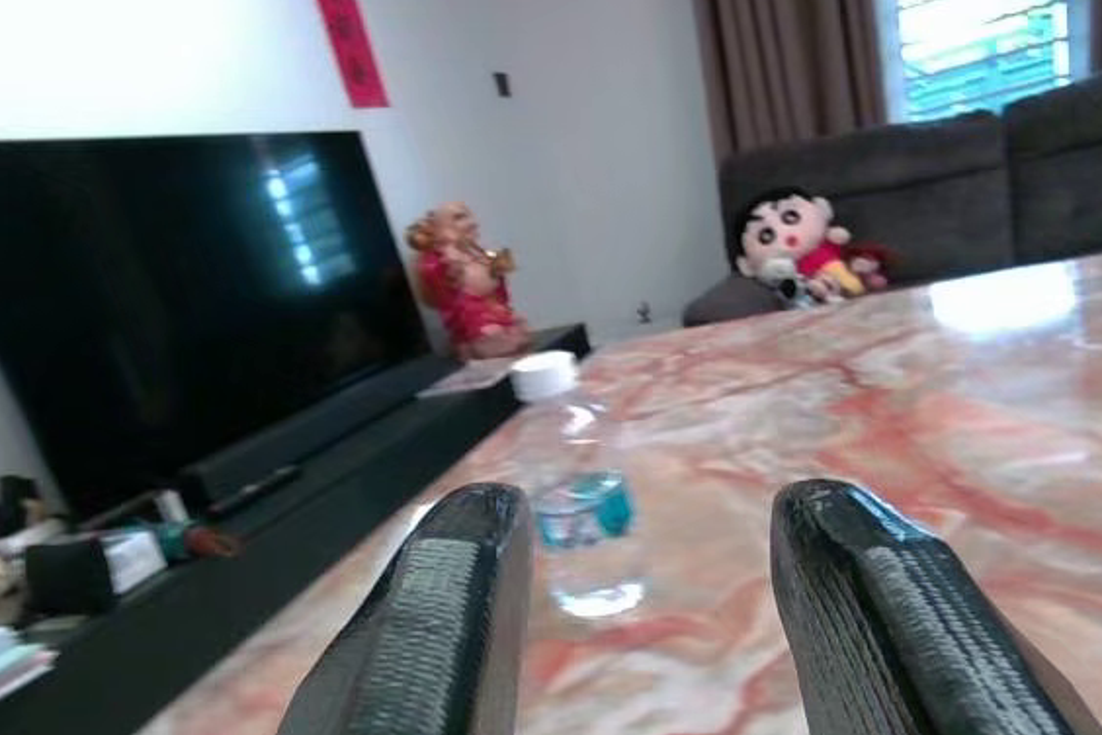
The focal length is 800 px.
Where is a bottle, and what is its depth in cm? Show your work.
Location: (575, 522)
Edges: (547, 355), (607, 614)
Size in pixels = sqrt((607 - 547)^2 + (614 - 355)^2) = 266 px
True size: about 13.9 cm
Distance from the camera = focal length * true size / size in pixels = 800 * 13.9 / 266 = 41.8 cm
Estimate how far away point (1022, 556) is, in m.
0.376
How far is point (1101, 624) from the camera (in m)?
0.318
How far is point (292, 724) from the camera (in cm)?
5.9
